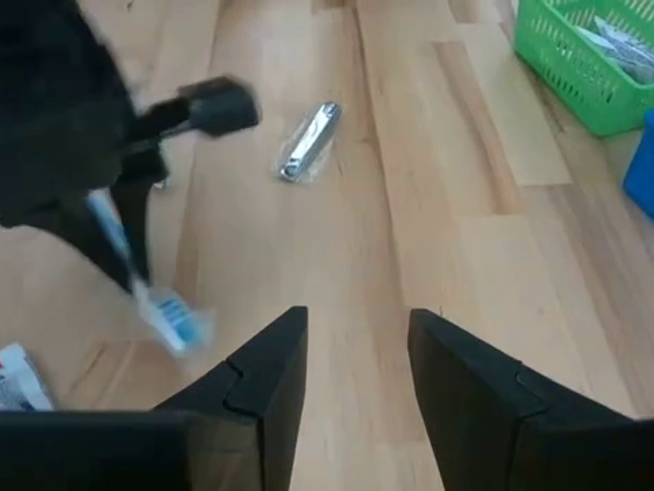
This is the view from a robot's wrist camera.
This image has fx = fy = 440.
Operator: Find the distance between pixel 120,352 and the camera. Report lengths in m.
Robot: 0.239 metres.
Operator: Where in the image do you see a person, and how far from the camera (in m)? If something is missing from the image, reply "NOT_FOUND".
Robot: NOT_FOUND
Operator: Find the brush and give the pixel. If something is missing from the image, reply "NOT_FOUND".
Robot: 145,295
